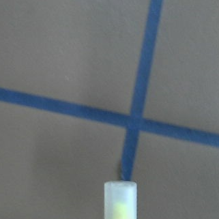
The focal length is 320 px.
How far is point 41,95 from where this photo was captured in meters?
0.240

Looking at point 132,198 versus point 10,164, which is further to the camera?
point 10,164

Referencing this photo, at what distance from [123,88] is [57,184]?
0.290ft

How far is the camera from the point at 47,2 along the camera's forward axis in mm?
253

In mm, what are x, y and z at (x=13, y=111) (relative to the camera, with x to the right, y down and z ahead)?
(-73, 2, 237)

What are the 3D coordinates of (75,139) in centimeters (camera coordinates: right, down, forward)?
(-2.6, 2.3, 23.6)

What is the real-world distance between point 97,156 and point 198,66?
0.350 ft

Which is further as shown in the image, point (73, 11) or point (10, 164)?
point (73, 11)

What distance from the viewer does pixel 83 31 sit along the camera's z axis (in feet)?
0.825

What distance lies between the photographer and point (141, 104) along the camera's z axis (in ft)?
0.803

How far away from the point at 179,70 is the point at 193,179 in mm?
84

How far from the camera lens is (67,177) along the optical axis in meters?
0.231

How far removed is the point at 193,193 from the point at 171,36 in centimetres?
12.3

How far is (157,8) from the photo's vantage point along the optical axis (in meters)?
0.259

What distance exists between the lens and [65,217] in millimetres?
226

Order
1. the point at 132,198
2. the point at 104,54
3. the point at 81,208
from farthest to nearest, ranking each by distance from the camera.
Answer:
the point at 104,54, the point at 81,208, the point at 132,198

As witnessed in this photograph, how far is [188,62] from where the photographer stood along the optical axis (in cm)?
25.3

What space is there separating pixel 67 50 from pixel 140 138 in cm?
8.9

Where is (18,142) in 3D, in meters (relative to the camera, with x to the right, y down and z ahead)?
(-0.069, 0.025, 0.233)

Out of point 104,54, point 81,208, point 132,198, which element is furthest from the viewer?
point 104,54

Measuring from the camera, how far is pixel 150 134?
0.792 feet

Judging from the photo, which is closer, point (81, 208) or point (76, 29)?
point (81, 208)

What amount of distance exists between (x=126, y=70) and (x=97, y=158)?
7.2 centimetres
